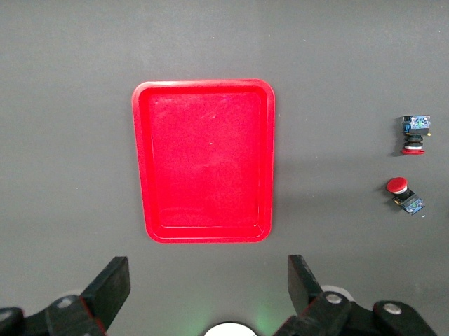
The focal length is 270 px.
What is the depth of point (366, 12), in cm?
48.4
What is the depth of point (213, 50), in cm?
50.4
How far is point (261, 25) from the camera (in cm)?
49.2
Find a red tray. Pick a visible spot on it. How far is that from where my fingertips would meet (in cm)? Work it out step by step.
Where the fingertips would meet: at (209, 273), depth: about 16.4 cm
Red tray: at (203, 161), depth: about 56.2 cm
Ahead = object depth - fingertip depth = 56.2 - 16.4 = 39.8 cm
Right of the fingertips: about -3.7 cm
Down from the fingertips: about -8.2 cm
Total distance = sqrt(ahead^2 + right^2 + down^2) = sqrt(39.8^2 + (-3.7)^2 + (-8.2)^2) = 40.8 cm
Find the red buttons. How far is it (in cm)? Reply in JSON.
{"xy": [403, 192], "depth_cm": 55.1}
